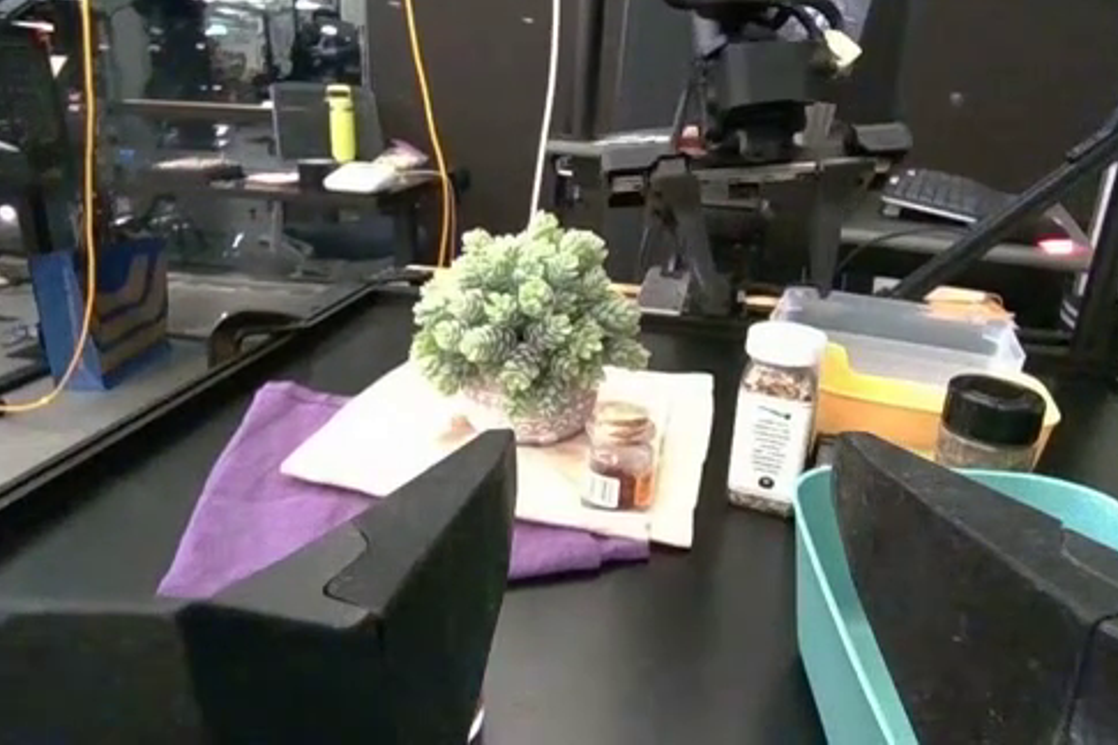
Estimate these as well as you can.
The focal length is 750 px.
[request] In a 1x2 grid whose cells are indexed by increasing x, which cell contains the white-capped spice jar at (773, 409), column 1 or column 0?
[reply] column 1
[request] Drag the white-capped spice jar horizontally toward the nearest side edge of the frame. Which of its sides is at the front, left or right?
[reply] right
